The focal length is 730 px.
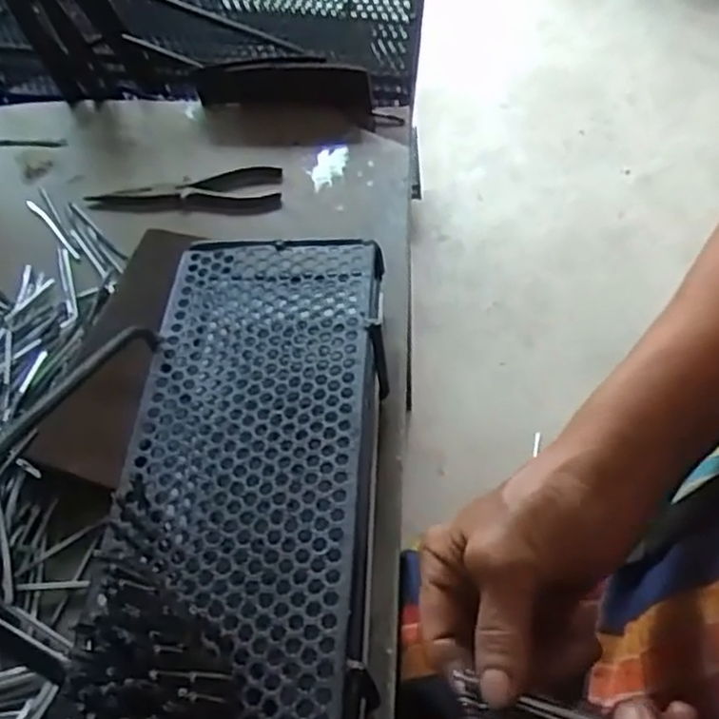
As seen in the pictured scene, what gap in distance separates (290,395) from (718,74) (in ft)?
5.13

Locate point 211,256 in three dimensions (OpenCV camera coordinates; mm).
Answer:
(-111, -78, 551)

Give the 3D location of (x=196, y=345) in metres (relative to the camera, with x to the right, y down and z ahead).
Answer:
(-0.112, -0.009, 0.503)

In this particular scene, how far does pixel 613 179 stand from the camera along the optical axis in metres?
1.44

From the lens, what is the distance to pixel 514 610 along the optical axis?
0.30 m

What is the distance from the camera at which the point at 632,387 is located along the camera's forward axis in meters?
0.33

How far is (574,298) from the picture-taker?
4.126 ft

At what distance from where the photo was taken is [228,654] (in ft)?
1.22

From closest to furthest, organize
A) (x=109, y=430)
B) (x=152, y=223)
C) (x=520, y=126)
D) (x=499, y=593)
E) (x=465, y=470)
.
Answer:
1. (x=499, y=593)
2. (x=109, y=430)
3. (x=152, y=223)
4. (x=465, y=470)
5. (x=520, y=126)

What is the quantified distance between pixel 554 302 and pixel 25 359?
35.35 inches

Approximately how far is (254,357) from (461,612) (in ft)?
0.77

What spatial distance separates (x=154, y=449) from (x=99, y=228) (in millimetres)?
321

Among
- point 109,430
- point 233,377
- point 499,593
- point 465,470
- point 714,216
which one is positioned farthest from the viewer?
point 714,216

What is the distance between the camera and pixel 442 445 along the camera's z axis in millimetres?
1122

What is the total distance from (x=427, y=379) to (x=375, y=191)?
513 millimetres

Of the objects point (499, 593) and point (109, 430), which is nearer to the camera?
point (499, 593)

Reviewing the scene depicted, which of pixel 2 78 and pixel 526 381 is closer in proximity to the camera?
pixel 2 78

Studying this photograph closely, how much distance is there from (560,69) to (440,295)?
0.69m

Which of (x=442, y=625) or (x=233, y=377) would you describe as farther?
(x=233, y=377)

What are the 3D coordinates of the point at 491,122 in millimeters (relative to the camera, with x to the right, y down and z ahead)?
(272, -491, 1515)

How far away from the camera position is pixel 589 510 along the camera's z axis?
31.2 centimetres

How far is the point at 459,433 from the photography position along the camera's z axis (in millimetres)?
1132

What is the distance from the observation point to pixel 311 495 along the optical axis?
42.4 centimetres
